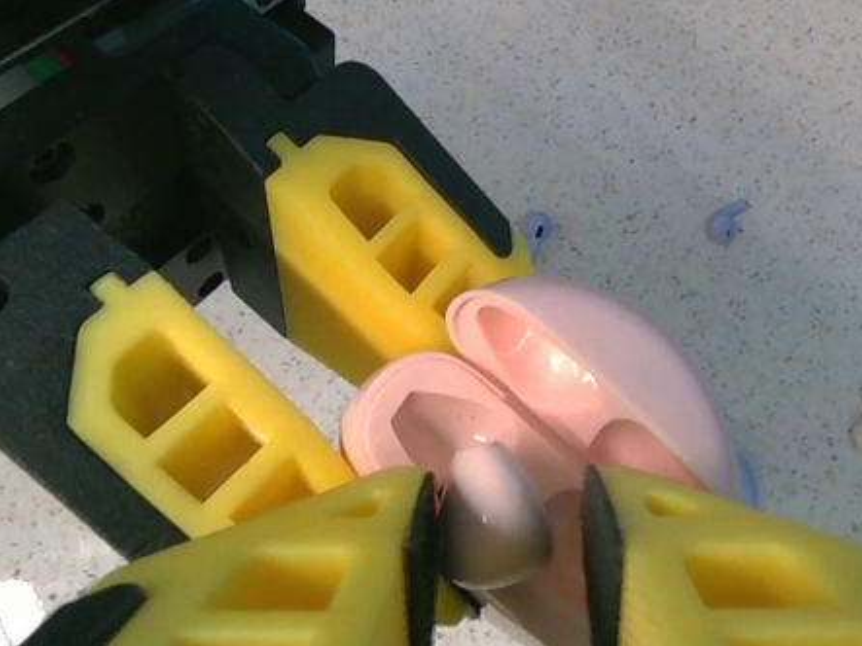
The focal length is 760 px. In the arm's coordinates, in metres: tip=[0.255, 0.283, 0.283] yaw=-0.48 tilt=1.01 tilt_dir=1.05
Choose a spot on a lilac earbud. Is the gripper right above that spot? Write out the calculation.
Lilac earbud: pixel (724, 218)
Spot straight below the gripper: (510, 504)
Offset right in the picture ≈ 0.138 m
Offset up in the picture ≈ 0.205 m
Picture right, in the arm's axes = (cos(yaw), sin(yaw)) = (cos(-0.48), sin(-0.48)) = (0.887, -0.462)
Picture up, in the arm's axes = (-sin(yaw), cos(yaw)) = (0.462, 0.887)
Move = offset right · picture right + offset up · picture up = 0.138 · (0.887, -0.462) + 0.205 · (0.462, 0.887) = (0.217, 0.118) m
New position = tip + move = (0.255, 0.283) + (0.217, 0.118) = (0.472, 0.401) m
Length of the move = √(0.217² + 0.118²) = 0.247 m
Lined up (within 0.02 m)? 0.247 ≥ 0.02, so no
